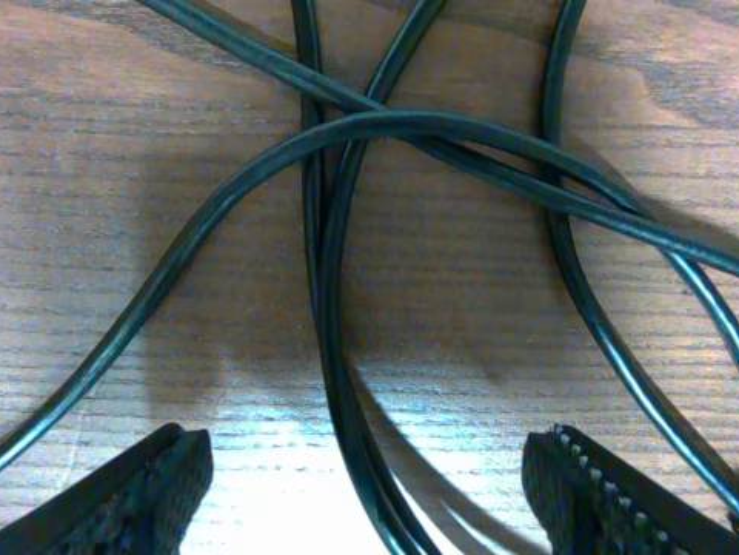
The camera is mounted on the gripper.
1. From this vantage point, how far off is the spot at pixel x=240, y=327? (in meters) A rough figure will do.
0.11
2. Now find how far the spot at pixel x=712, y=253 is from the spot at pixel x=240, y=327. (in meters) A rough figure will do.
0.11
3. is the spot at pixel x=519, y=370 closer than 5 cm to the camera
no
